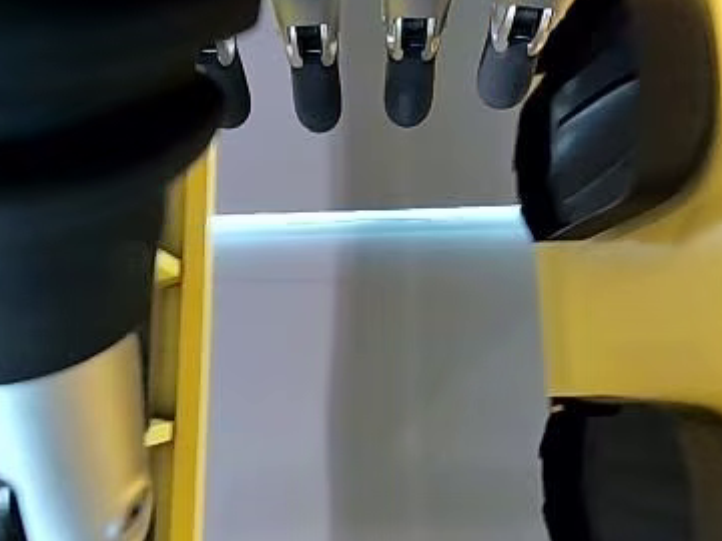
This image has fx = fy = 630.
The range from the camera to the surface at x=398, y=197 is 1.035 meters.
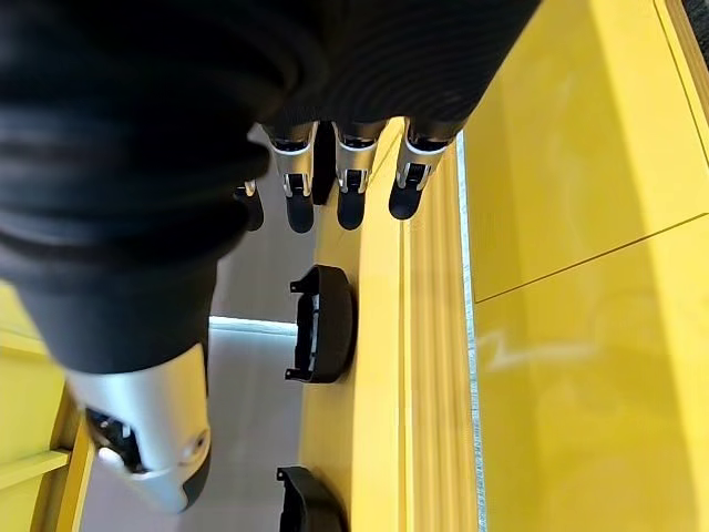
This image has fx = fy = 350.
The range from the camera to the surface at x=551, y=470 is 0.449 meters.
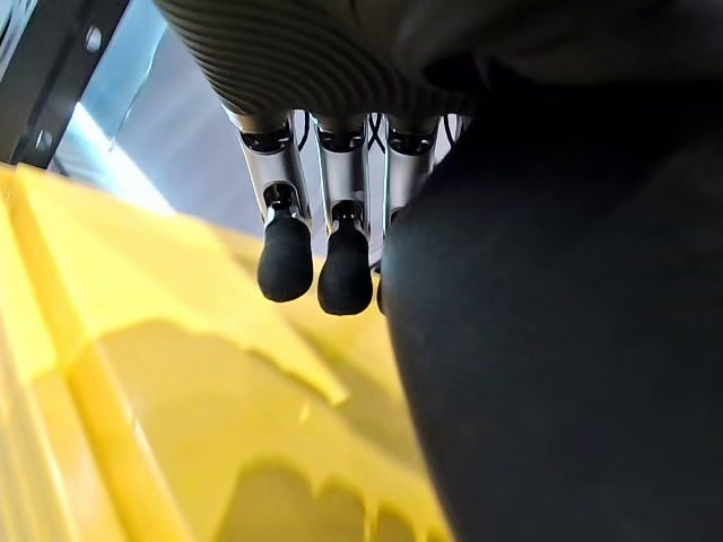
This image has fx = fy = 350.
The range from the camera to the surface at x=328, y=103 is 0.081 meters.
